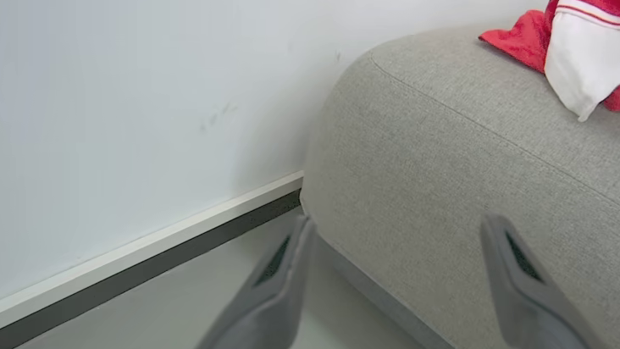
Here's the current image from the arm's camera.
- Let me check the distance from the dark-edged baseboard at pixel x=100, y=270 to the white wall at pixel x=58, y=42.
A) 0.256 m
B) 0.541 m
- A
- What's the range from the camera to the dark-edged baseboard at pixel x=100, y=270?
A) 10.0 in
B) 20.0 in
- B
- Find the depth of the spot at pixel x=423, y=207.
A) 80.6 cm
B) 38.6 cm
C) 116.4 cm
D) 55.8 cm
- B
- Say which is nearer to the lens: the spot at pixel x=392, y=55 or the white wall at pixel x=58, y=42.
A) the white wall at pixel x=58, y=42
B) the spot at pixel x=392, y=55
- A
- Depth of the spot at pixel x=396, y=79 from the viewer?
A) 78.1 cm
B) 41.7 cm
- B
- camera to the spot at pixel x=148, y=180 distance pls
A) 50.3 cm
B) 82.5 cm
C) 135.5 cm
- A
